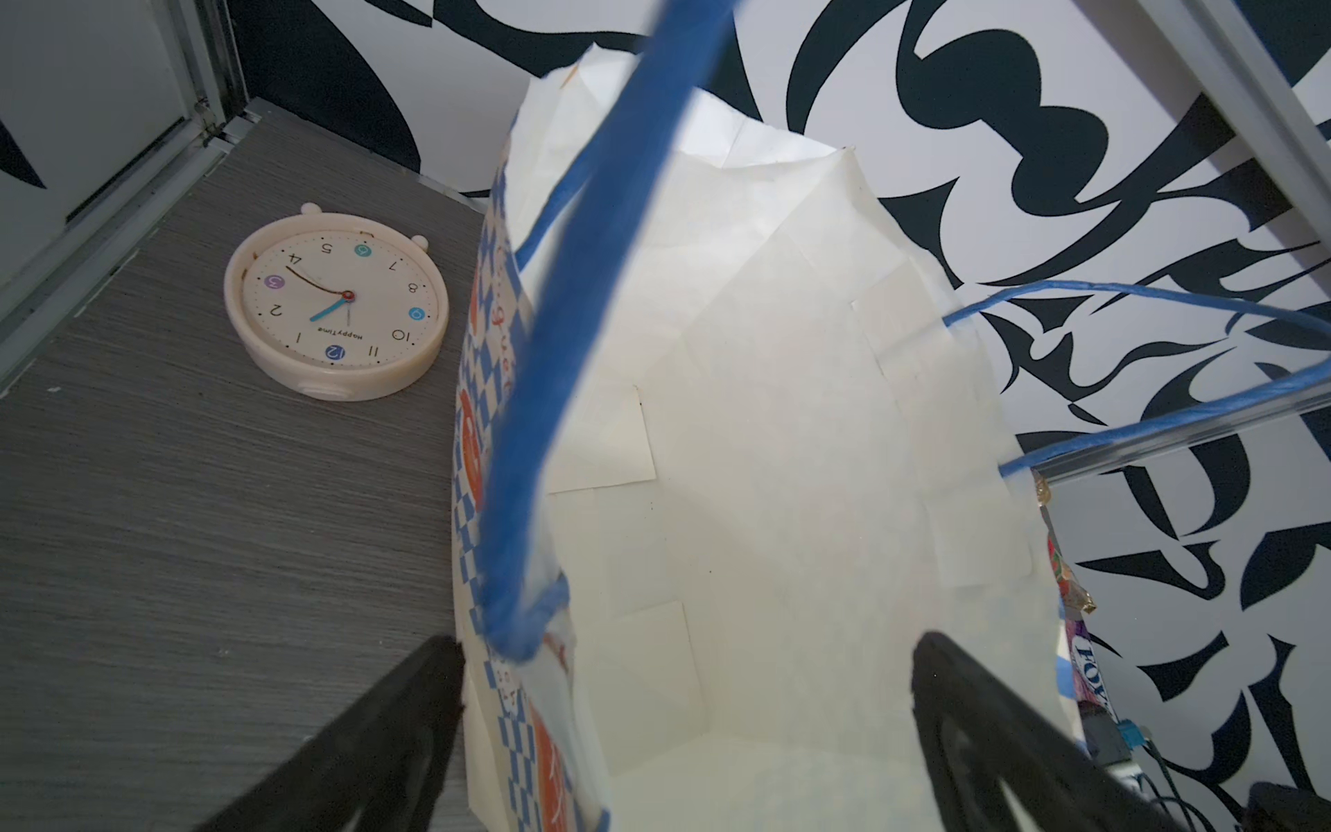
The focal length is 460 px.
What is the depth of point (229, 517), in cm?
27.0
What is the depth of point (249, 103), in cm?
40.4
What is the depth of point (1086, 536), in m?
0.771
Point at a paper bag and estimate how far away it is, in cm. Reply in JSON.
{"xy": [760, 356], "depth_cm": 29.1}
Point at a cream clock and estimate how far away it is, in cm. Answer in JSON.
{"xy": [335, 290], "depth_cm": 32.1}
